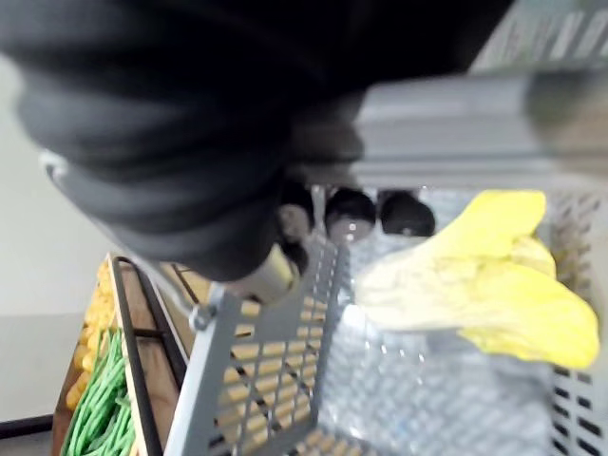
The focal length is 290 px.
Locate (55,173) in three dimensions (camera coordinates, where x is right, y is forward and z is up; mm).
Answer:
(-52, 62, 14)

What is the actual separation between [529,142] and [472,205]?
0.596ft

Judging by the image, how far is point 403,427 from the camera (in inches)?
10.33

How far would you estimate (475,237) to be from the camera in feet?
0.666

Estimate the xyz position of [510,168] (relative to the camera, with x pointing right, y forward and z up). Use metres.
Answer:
(0.042, 0.056, 0.014)

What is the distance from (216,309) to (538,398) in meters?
0.254

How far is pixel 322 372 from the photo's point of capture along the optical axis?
0.304 m

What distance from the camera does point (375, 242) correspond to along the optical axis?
31.6 centimetres

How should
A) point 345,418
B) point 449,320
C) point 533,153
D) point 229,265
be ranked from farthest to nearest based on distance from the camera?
point 345,418, point 449,320, point 229,265, point 533,153

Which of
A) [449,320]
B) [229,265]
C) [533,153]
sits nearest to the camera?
[533,153]

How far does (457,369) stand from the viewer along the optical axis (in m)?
0.252

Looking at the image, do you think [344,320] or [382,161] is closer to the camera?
[382,161]

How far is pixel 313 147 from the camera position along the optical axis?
0.067 m

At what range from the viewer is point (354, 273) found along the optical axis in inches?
12.44

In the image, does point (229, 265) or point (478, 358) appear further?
point (478, 358)

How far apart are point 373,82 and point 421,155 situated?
0.74 inches

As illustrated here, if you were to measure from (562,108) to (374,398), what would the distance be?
0.296 m

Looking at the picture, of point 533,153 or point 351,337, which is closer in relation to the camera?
point 533,153

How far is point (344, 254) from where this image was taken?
330 millimetres

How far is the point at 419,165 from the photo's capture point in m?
0.063

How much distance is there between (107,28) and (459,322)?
9.29 inches

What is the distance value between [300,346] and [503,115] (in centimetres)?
25.5

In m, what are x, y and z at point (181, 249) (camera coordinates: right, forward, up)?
(-0.025, 0.064, -0.002)
